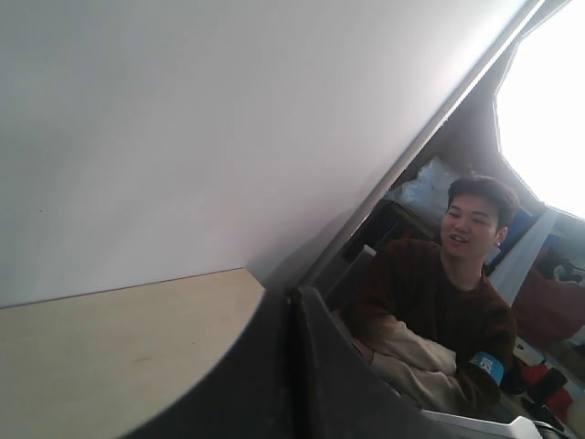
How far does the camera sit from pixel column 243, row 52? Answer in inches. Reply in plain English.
Pixel column 243, row 52 appears at a camera distance of 24.4 inches.
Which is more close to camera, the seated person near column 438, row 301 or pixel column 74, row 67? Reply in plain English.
Comparing the seated person near column 438, row 301 with pixel column 74, row 67, the nearer to the camera is pixel column 74, row 67.
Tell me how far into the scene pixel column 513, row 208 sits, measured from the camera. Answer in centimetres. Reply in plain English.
The distance from the camera to pixel column 513, row 208 is 125.6 centimetres.
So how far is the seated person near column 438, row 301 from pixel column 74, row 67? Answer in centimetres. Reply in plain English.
The distance of the seated person near column 438, row 301 from pixel column 74, row 67 is about 119.0 centimetres.
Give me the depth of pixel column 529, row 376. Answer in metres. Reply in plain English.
The z-distance from the camera to pixel column 529, row 376 is 1.865 metres.
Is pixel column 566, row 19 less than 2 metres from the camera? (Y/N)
Y
